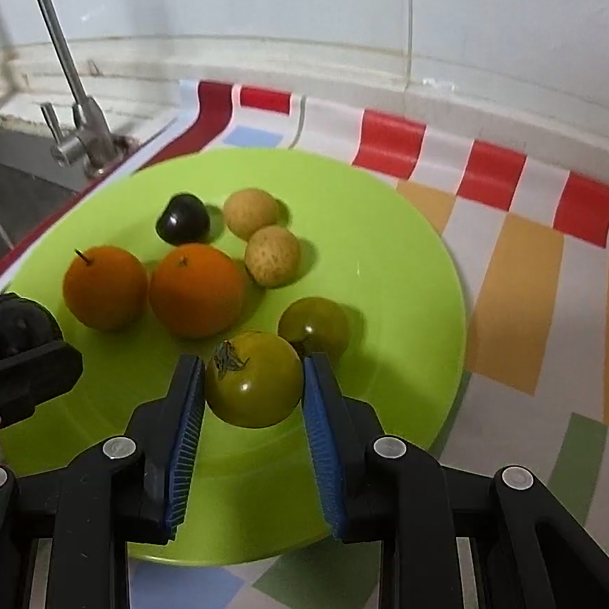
Q1. Would the dark fruit at (185, 220) be on the right or left hand side of a person facing the camera head-on?
A1. right

Q2. As a diptych made by cutting this image in two, which panel shows the large orange at (197, 287), right or left?
A2. left

Q3. Treating the image as a 2D array with row 0 at the bottom, is the yellowish fruit at (272, 258) in a higher-numbered row than the green tomato at (255, 382)?
A3. yes

Q4. Would a gripper entering from the right border of the photo reach the large orange at (197, 287) sooner than one entering from the left border?
A4. no

